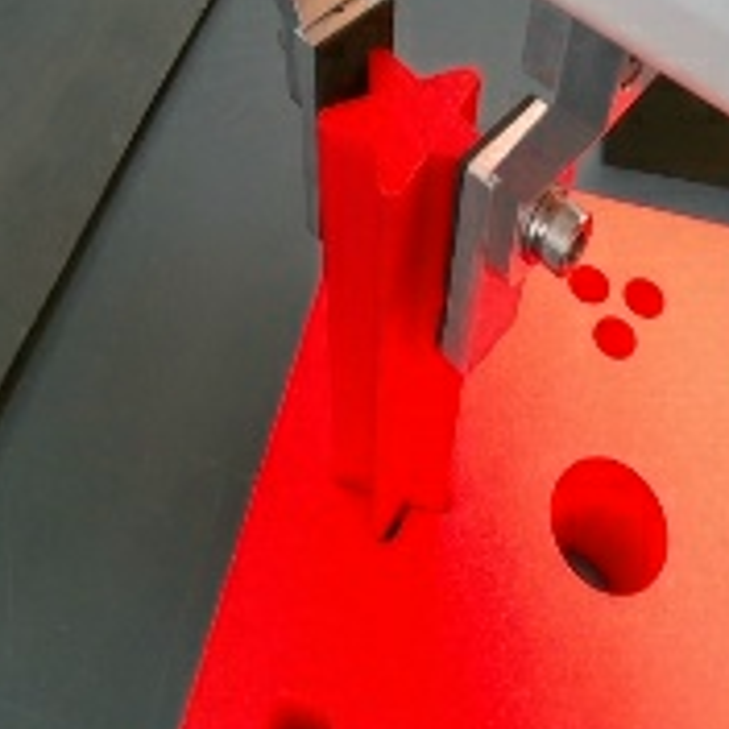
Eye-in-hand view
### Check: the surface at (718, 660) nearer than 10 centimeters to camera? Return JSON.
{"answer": false}

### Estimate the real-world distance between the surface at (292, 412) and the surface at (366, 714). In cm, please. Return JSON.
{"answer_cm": 7.7}

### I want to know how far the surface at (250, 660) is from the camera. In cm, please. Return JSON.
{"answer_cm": 17.8}

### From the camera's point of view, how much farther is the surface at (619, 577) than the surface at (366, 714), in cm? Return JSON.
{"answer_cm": 4.8}

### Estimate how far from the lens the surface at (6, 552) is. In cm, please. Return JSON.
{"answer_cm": 24.7}

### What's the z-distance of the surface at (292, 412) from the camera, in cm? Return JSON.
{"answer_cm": 21.6}

